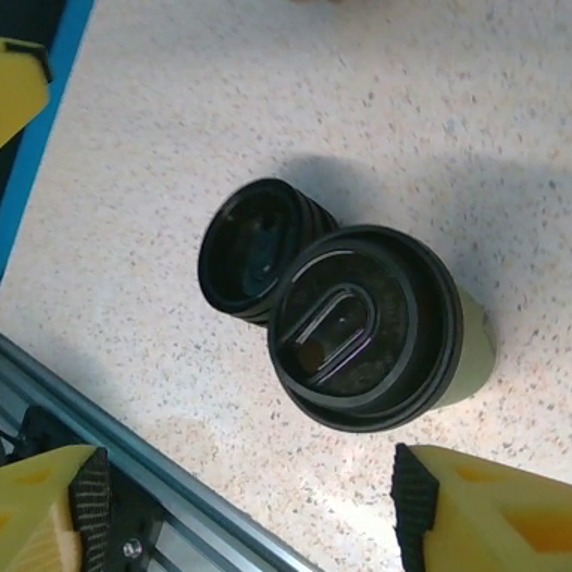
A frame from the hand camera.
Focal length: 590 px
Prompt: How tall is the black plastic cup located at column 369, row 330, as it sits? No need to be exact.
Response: 12 centimeters

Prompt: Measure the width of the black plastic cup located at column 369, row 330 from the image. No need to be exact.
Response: 8 centimeters

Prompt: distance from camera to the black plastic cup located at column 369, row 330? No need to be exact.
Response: 23 centimeters

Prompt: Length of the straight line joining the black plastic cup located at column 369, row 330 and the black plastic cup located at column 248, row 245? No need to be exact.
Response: 17 centimeters

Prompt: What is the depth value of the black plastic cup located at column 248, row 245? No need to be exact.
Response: 39 centimeters

